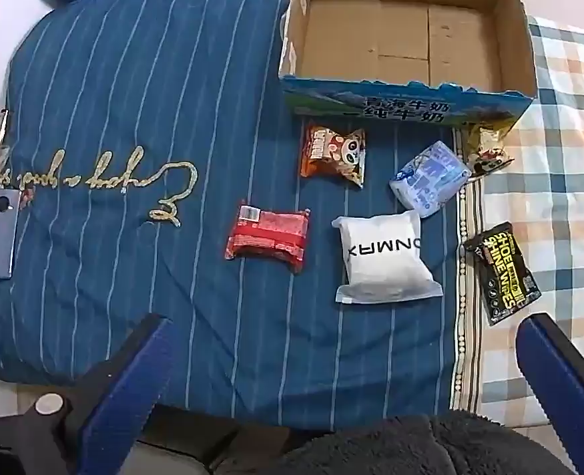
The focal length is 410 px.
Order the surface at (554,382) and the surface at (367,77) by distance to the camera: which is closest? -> It looks like the surface at (554,382) is nearer.
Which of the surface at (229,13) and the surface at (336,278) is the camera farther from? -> The more distant is the surface at (229,13).
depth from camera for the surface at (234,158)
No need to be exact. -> The camera is 57 centimetres from the surface at (234,158).
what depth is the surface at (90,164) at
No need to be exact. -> 59 centimetres, roughly.
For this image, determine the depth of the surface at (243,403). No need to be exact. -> The camera is 51 centimetres from the surface at (243,403).
